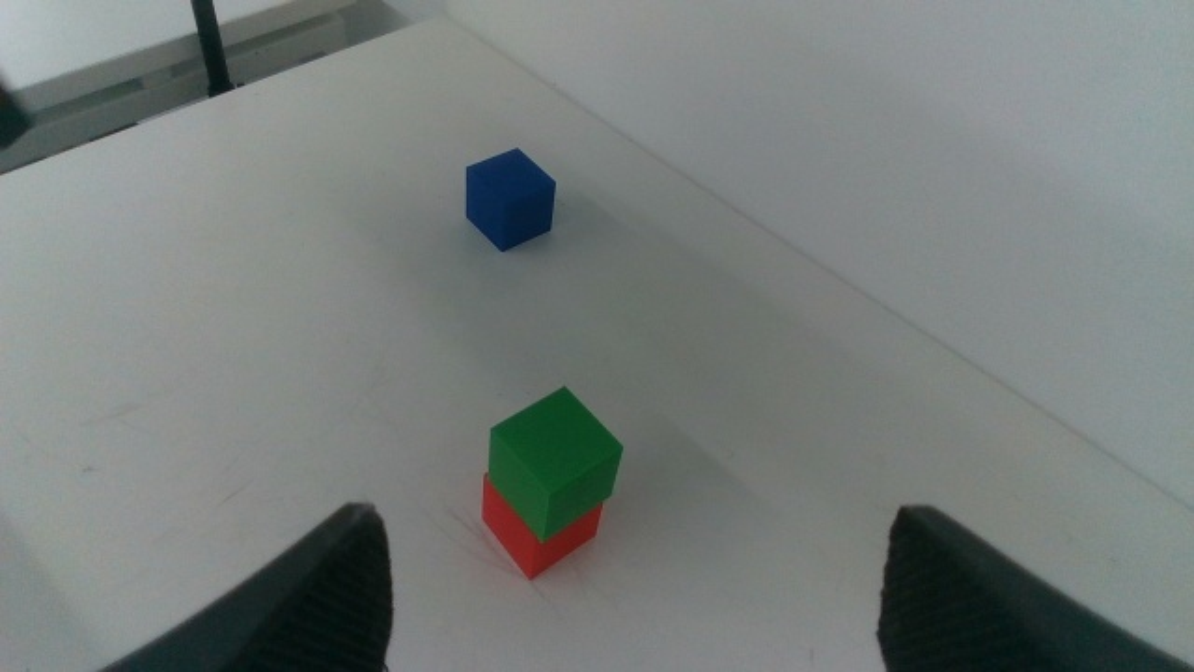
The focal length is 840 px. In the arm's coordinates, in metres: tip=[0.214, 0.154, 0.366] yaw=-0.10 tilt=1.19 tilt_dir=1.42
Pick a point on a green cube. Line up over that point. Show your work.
Green cube: pixel (555, 458)
Where the gripper would land: below the picture
Gap right in the picture ≈ 0.003 m
Gap up in the picture ≈ 0.206 m
Picture right, in the arm's axes = (cos(yaw), sin(yaw)) = (cos(-0.10), sin(-0.10)) = (0.995, -0.100)
Picture up, in the arm's axes = (-sin(yaw), cos(yaw)) = (0.100, 0.995)
Move = gap right × picture right + gap up × picture up = 0.003 × (0.995, -0.100) + 0.206 × (0.100, 0.995) = (0.024, 0.205) m
Target = tip + move = (0.214, 0.154) + (0.024, 0.205) = (0.238, 0.359) m
Distance to move = √(0.024² + 0.205²) = 0.206 m
Lined up to begin with (within 0.02 m)? 0.206 ≥ 0.02, so no
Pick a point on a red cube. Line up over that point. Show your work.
Red cube: pixel (536, 557)
Where the gripper would land: below the picture
Gap right in the picture ≈ 0.000 m
Gap up in the picture ≈ 0.197 m
Picture right, in the arm's axes = (cos(yaw), sin(yaw)) = (cos(-0.10), sin(-0.10)) = (0.995, -0.100)
Picture up, in the arm's axes = (-sin(yaw), cos(yaw)) = (0.100, 0.995)
Move = gap right × picture right + gap up × picture up = 0.000 × (0.995, -0.100) + 0.197 × (0.100, 0.995) = (0.020, 0.196) m
Target = tip + move = (0.214, 0.154) + (0.020, 0.196) = (0.234, 0.350) m
Distance to move = √(0.020² + 0.196²) = 0.197 m
Lined up to begin with (within 0.02 m)? 0.197 ≥ 0.02, so no
